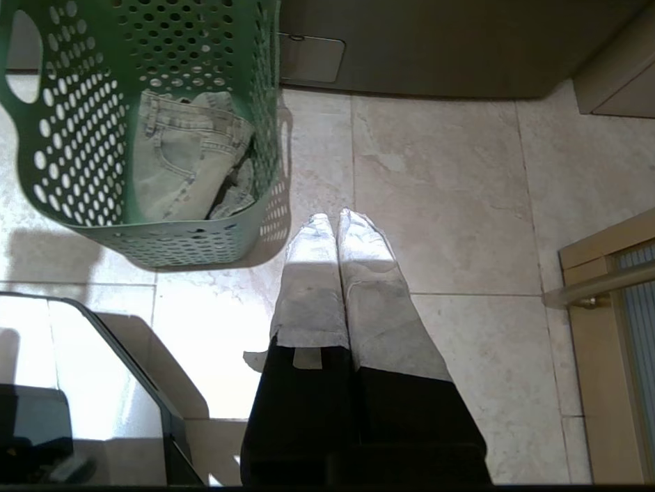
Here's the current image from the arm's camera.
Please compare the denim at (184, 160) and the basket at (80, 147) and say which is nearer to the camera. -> The basket
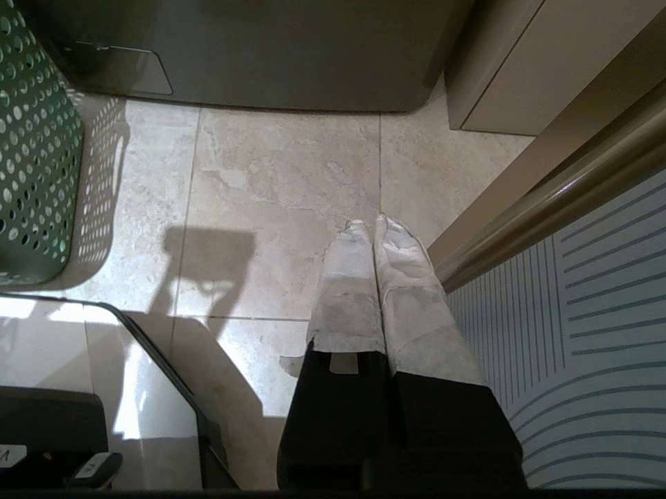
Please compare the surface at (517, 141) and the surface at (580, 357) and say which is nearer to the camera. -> The surface at (580, 357)
